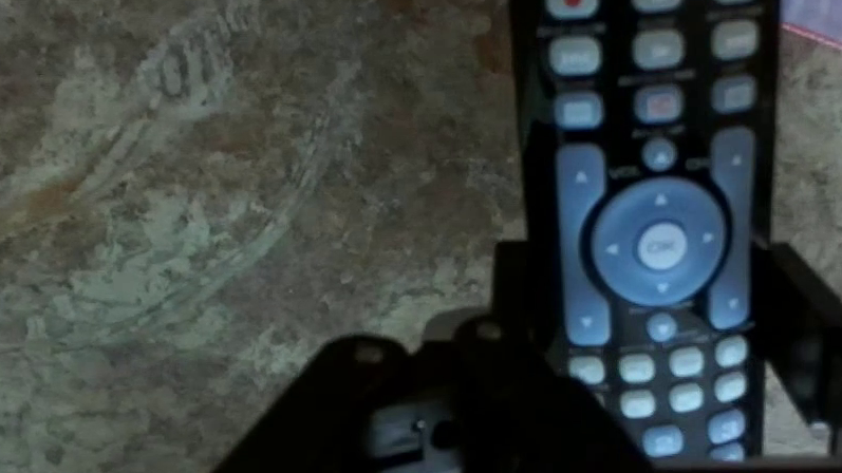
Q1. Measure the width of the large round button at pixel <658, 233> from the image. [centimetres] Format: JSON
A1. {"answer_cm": 2.6}

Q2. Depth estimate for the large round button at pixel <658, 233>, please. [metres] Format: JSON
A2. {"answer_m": 0.146}

